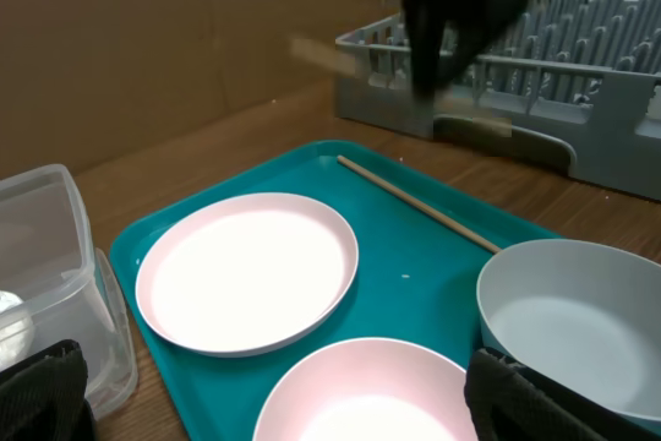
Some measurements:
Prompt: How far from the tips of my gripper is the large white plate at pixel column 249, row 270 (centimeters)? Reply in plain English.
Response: I'd put it at 25.2 cm.

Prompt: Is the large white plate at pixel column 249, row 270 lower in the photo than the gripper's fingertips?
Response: No.

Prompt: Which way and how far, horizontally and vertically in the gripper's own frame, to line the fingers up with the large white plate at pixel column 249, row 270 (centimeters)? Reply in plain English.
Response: Go 2.4 cm left and 11.8 cm down.

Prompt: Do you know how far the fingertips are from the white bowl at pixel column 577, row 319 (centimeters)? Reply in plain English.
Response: Around 26.2 cm, I'd say.

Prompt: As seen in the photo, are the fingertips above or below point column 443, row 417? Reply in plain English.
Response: In the photo, the fingertips are above point column 443, row 417.

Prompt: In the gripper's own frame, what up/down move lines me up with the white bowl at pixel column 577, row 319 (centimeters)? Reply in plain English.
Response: You'd move 10.1 cm down.

